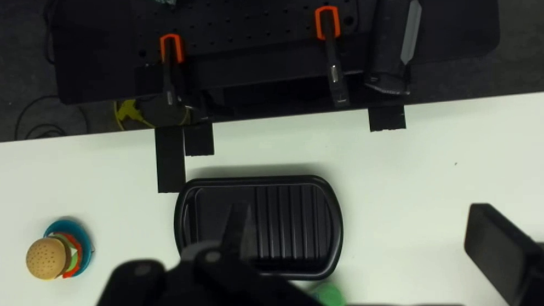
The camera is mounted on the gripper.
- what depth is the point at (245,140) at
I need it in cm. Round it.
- Estimated at 62 centimetres.
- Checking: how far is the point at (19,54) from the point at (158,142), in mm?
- About 1400 millimetres, straight-line.
